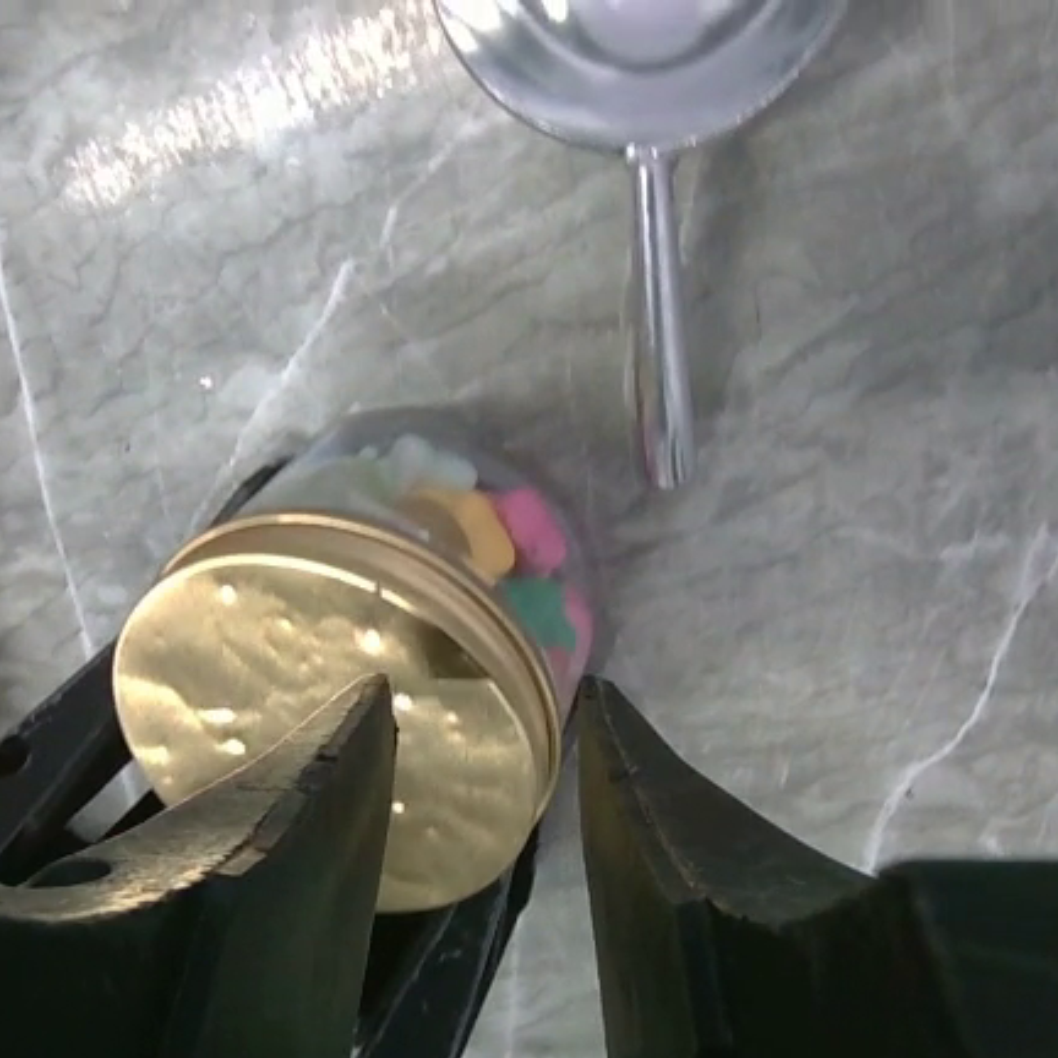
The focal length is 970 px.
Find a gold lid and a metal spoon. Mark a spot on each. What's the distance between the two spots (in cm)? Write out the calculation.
Gold lid: pixel (277, 611), depth ≈ 15.9 cm
Metal spoon: pixel (640, 79), depth ≈ 14.6 cm
Offset across the image ≈ 10.0 cm
Depth offset = 15.9 − 14.6 = 1.3 cm
Straight-line distance = √(offset across the image² + depth offset²) = √(10.0² + 1.3²) = 10.1 cm
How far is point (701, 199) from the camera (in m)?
0.17
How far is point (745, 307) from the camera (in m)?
0.18
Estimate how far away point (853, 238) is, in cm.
17.0
